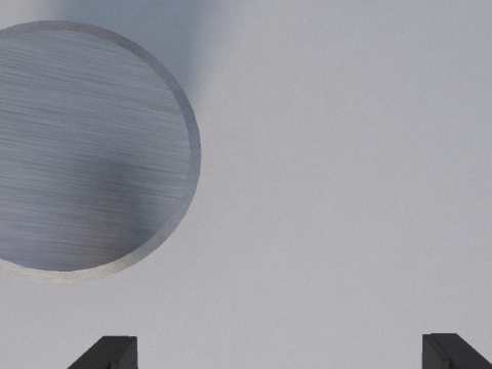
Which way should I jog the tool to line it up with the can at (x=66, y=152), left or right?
Left.
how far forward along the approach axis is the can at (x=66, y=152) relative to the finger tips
1.5 centimetres.
